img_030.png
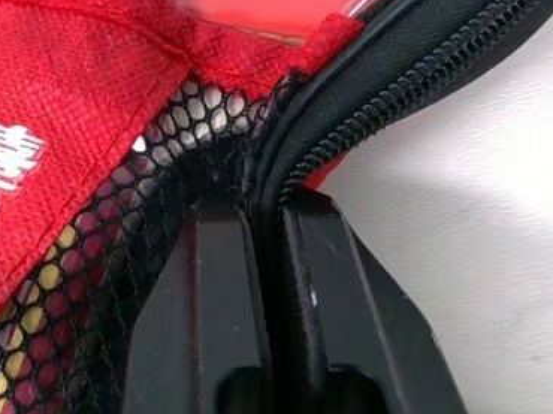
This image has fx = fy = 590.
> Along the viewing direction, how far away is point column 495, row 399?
Looks like 10.2 cm.
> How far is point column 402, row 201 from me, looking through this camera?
Its depth is about 11.0 cm.
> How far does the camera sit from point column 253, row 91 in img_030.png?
9.3 cm, roughly.
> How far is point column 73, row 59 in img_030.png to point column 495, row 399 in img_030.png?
Best guess: 8.9 cm.
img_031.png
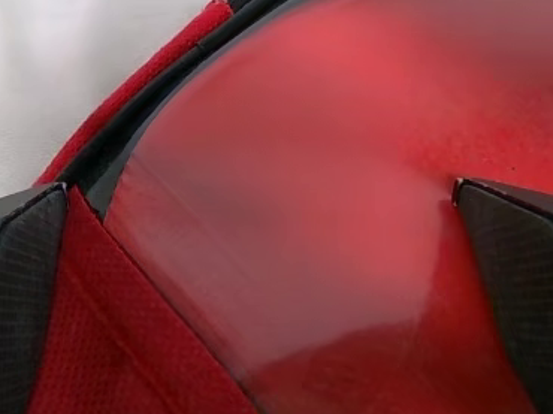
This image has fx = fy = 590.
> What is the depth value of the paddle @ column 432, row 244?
I'd estimate 10.5 cm.
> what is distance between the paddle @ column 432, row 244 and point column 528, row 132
3.3 cm
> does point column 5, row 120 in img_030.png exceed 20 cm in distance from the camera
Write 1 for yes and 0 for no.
0
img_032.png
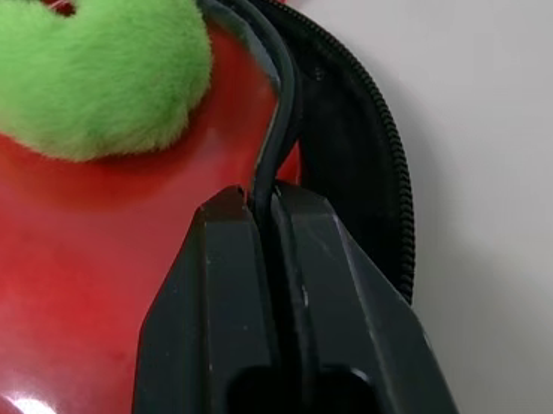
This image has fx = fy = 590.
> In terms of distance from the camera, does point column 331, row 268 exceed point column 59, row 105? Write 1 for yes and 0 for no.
0
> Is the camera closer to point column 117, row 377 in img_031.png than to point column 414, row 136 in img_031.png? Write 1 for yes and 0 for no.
1
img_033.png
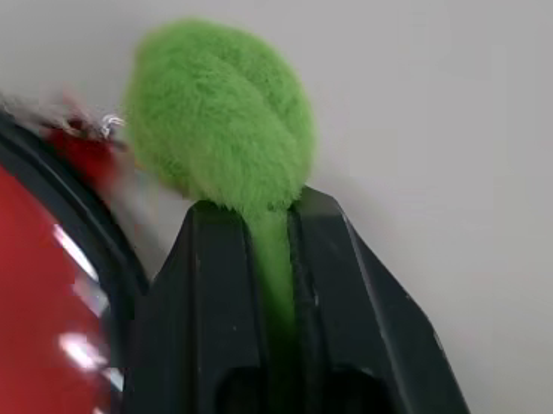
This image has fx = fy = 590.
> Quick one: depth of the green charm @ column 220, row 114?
About 8.5 cm from the camera.
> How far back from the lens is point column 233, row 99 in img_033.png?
Estimated at 8.6 cm.
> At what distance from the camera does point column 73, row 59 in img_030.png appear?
Its depth is about 9.4 cm.
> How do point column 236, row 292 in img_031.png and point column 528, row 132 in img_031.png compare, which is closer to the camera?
That would be point column 236, row 292 in img_031.png.
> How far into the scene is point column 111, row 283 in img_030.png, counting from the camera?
It's 8.8 cm away.
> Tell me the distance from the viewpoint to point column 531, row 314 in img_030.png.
Roughly 10.5 cm from the viewpoint.
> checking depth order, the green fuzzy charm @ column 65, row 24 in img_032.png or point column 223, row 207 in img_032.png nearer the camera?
Closer: point column 223, row 207 in img_032.png
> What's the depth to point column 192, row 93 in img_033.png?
The camera is 8.6 cm from point column 192, row 93 in img_033.png.
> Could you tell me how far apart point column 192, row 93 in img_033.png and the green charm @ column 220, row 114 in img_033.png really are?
They're about 0.6 cm apart.
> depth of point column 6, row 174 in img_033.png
Depth: 14.5 cm.
